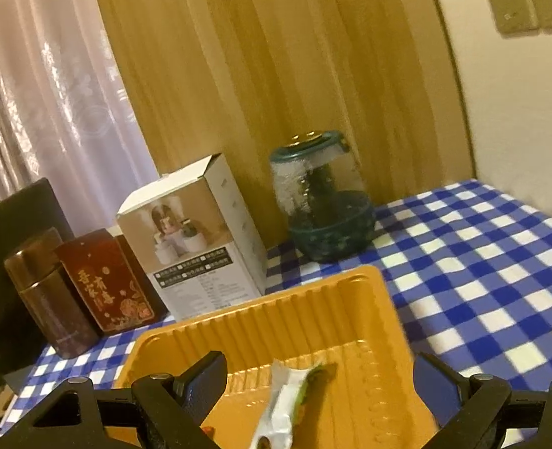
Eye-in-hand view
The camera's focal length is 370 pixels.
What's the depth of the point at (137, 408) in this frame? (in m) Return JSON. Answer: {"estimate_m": 0.081}
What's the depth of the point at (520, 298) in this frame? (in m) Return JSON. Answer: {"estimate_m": 0.308}
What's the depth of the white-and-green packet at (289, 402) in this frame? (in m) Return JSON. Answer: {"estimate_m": 0.280}
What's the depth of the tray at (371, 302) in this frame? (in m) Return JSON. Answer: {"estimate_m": 0.314}
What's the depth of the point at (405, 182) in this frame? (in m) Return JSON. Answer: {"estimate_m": 0.604}
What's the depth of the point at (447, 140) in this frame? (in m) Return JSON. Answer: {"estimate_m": 0.582}
